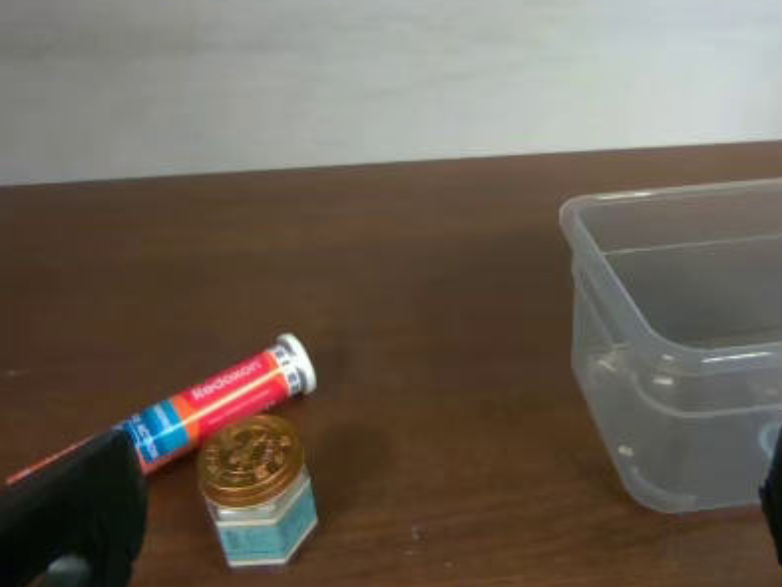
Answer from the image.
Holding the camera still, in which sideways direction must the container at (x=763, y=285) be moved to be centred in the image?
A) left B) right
A)
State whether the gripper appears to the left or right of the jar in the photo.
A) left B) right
B)
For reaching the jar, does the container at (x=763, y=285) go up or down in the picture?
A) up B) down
B)
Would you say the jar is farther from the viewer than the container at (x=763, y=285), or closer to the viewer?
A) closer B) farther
A)
